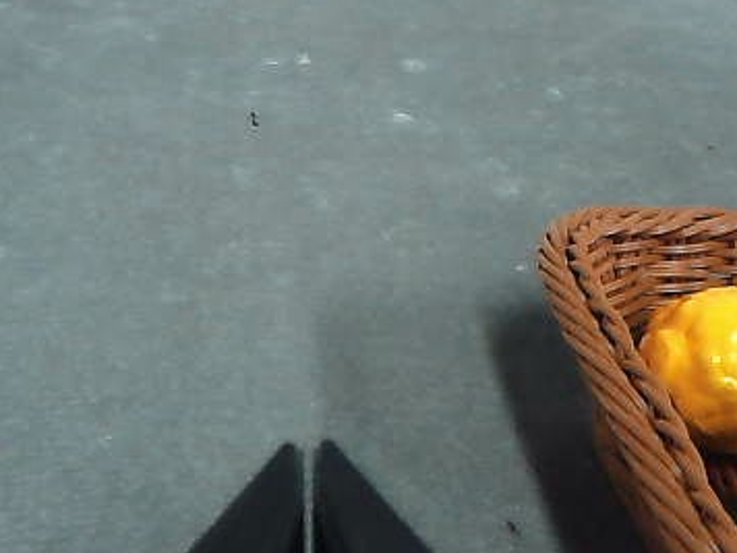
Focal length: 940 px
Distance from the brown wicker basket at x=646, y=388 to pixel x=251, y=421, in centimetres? Roughly 12.7 cm.
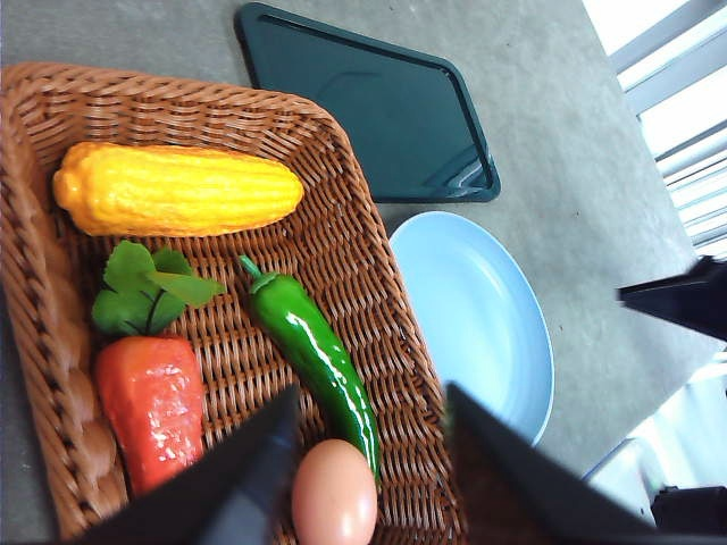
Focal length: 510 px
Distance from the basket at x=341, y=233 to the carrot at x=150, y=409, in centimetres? Roughly 15.7 cm.
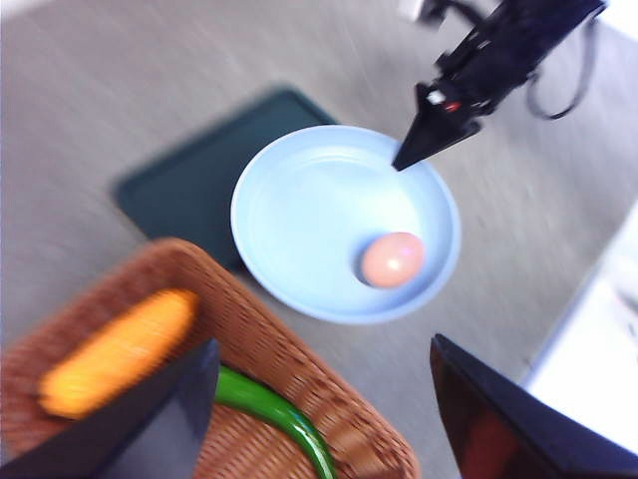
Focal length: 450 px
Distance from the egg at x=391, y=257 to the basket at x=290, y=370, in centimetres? Roughly 14.0 cm.
